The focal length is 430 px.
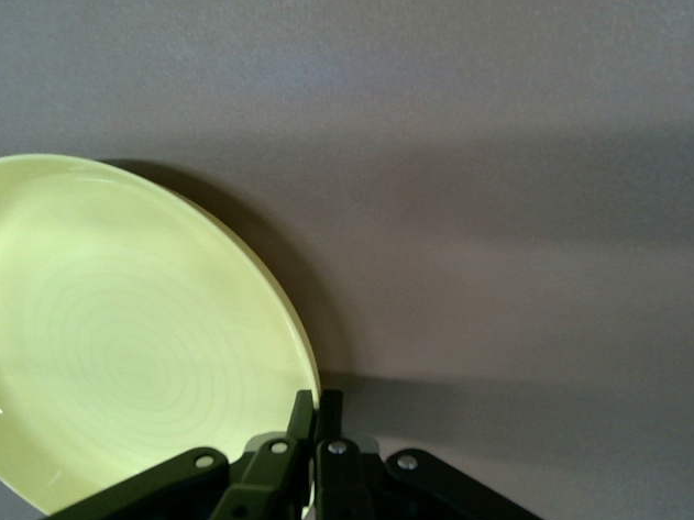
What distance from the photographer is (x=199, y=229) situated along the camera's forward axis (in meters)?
0.150

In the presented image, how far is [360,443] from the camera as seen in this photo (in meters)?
0.136

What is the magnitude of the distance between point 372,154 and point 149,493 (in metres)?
0.107

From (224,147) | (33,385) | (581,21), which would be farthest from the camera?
(33,385)

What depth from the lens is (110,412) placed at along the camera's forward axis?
0.195m

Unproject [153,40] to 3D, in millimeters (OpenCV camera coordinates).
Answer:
(-61, -69, 134)

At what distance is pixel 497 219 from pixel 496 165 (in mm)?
16

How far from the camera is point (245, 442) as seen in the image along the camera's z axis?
0.179 m

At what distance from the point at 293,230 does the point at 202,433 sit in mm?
104

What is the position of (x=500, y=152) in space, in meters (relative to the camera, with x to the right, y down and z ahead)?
(0.044, -0.031, 0.122)

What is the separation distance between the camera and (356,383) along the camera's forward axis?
16.1cm

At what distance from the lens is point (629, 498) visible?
0.151m

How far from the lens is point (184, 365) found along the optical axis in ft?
0.574

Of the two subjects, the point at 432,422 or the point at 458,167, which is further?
the point at 432,422

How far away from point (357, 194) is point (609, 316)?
0.287 ft

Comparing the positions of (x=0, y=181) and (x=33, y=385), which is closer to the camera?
(x=0, y=181)

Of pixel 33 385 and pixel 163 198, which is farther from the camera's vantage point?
pixel 33 385

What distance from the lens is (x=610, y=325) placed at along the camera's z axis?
0.432 feet

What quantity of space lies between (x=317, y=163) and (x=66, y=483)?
7.71 inches

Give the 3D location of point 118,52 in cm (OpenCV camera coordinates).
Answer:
(-7.4, -6.7, 13.8)

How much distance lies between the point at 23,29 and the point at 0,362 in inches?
5.88

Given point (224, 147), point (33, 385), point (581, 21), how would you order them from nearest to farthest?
1. point (581, 21)
2. point (224, 147)
3. point (33, 385)

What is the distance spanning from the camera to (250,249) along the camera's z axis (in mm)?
143
